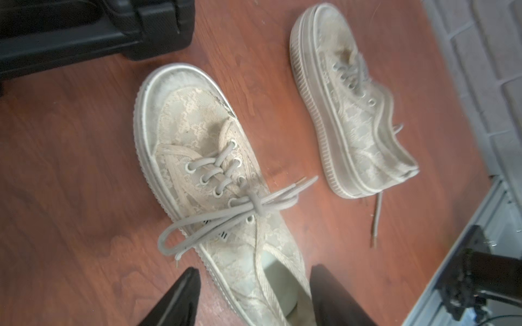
Prompt: For this frame, decide whether the end effector is aligned with the shoe @ <198, 162> to within 3 cm. (Y/N)
Response: N

Prompt: How far must the jaws travel forward to reach the level of the shoe @ <198, 162> in cm?
Response: 7

